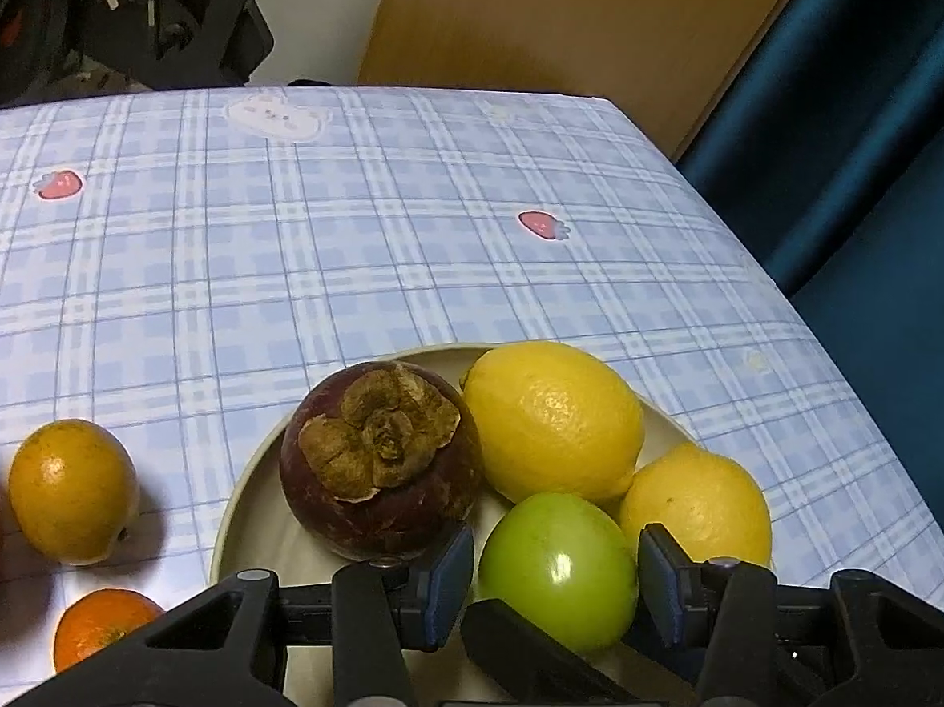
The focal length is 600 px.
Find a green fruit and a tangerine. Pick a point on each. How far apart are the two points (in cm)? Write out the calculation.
Green fruit: pixel (556, 570), depth: about 15.3 cm
Tangerine: pixel (103, 626), depth: about 11.0 cm
Offset in the image plane: about 11.3 cm
Depth offset = 15.3 - 11.0 = 4.3 cm
Straight-line distance = sqrt(offset in the image plane^2 + depth offset^2) = sqrt(11.3^2 + 4.3^2) = 12.1 cm
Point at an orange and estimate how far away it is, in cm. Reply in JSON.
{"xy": [73, 489], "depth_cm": 11.9}
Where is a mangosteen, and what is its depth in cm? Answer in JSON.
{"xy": [378, 461], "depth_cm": 14.7}
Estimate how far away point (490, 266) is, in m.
0.296
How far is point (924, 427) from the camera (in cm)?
37.9
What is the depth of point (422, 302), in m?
0.263
